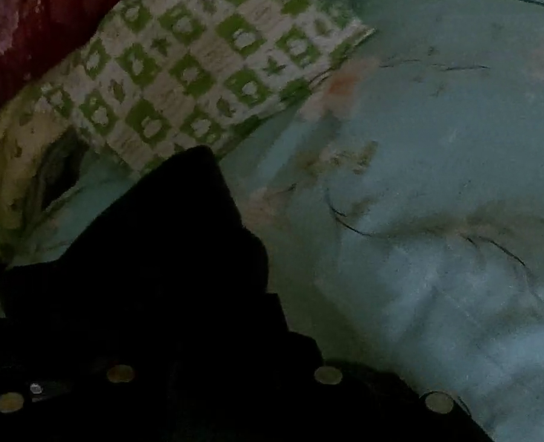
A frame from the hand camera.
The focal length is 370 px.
From this vantage point, how far off is the sheet at (498, 294)? Answer: Approximately 18.9 centimetres.
am i right that the spot at pixel (319, 68) is further from camera than the spot at pixel (38, 199)
Yes or no? Answer: No.
Which is farther from the spot the photo was taken from, the spot at pixel (256, 22) or the spot at pixel (332, 343)? Answer: The spot at pixel (256, 22).
Would you say the spot at pixel (327, 18) lies more than 64 centimetres from where the camera is? Yes or no? Answer: No.
please estimate depth for the spot at pixel (264, 193) Answer: Approximately 33.9 centimetres.
Need depth of the spot at pixel (128, 152) from the camera. Answer: Approximately 37.5 centimetres.
Estimate how far the sheet at (498, 294) lies from the spot at pixel (327, 18) in the physical scene. Answer: Approximately 31.1 centimetres.
